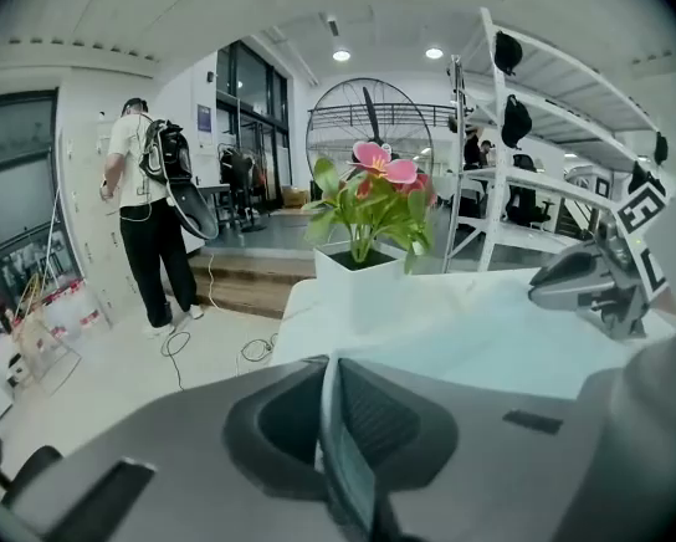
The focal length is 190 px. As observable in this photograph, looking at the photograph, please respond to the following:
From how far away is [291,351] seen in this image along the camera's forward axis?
149 millimetres

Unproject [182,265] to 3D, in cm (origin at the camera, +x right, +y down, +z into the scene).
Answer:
(-117.0, -3.9, 116.1)

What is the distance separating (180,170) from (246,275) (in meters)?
1.003

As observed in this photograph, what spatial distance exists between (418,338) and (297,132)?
6.825 meters

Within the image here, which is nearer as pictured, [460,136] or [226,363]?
[226,363]

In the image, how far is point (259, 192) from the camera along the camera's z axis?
12.697ft

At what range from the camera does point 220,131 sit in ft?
9.209

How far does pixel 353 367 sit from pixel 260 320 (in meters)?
1.363

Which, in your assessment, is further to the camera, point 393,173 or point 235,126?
point 235,126

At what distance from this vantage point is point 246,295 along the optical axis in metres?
1.413

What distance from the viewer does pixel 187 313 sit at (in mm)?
1305

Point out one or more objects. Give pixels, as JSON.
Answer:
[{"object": "cloth", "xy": [496, 327]}]

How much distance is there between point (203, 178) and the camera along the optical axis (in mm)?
2313

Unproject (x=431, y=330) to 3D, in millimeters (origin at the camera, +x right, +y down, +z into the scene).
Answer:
(84, 53, 154)

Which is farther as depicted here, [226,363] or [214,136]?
[214,136]

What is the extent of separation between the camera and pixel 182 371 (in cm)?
83.5

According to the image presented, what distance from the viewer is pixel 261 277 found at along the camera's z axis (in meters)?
1.583

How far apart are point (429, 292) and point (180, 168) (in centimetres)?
152.7
